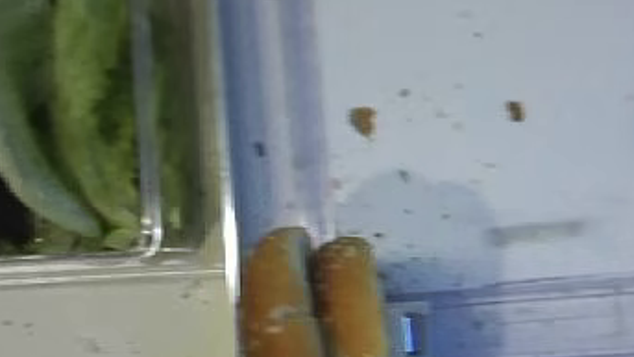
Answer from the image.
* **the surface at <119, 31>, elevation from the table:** 4.6 cm.
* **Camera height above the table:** 34.8 cm.
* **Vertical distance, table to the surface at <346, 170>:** 0.0 cm.
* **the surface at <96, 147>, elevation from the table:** 3.6 cm.
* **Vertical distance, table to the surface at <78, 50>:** 4.8 cm.
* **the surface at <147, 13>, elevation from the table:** 3.7 cm.
